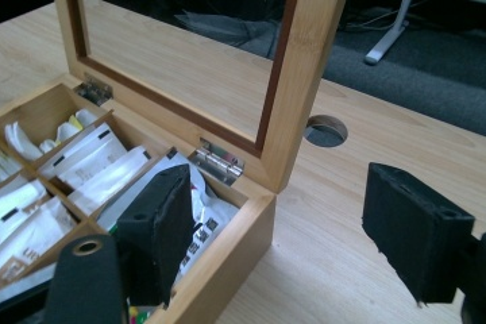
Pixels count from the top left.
Which way should the wrist camera pan, right or left, to bring the box at (161, 119) to the middle of the image?
Left.
Should someone behind the camera, looking the same way, grab the box at (161, 119) with their right or left hand if they want to reach across their body?
Right.
